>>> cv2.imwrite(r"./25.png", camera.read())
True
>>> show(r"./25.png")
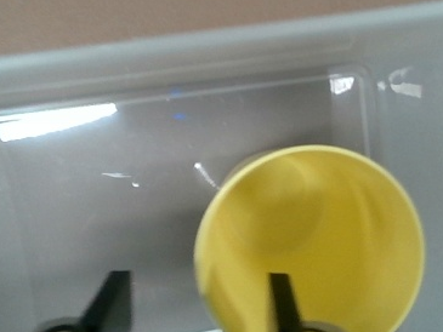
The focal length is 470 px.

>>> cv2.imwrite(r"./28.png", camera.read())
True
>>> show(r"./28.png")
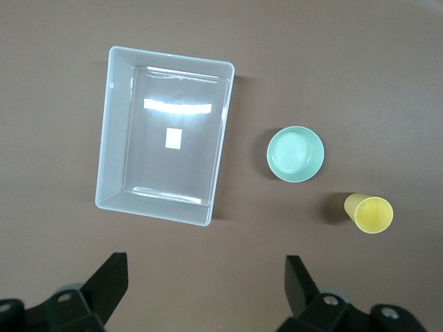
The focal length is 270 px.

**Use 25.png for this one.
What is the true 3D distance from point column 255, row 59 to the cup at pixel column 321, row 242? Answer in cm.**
9.2 centimeters

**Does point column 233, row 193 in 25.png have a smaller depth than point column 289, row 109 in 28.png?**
yes

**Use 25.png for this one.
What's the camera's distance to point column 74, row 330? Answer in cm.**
12.2 centimeters

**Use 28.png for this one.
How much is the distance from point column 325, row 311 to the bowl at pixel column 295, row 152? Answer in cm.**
53.4 centimeters

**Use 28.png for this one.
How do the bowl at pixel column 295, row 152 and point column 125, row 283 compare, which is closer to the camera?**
point column 125, row 283

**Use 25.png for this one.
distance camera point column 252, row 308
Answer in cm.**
18.2 centimeters

